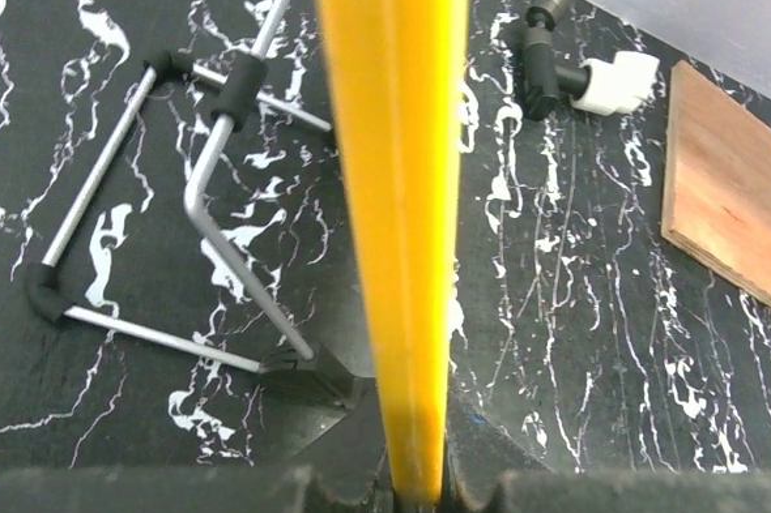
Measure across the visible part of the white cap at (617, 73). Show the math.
Actual size ≈ 4.9 cm
Edge pixels: (607, 114), (624, 51)
Apparent size = √((624 − 607)² + (114 − 51)²) = 65 px
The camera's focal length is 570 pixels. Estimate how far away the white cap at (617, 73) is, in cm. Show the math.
Distance = focal length × actual size ÷ apparent size = 570 × 4.9 ÷ 65 = 43.0 cm
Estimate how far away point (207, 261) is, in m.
0.270
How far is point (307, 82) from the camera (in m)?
0.339
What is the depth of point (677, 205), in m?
0.450
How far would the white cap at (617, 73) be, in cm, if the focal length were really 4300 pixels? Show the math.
Distance = focal length × actual size ÷ apparent size = 4300 × 4.9 ÷ 65 = 324.2 cm
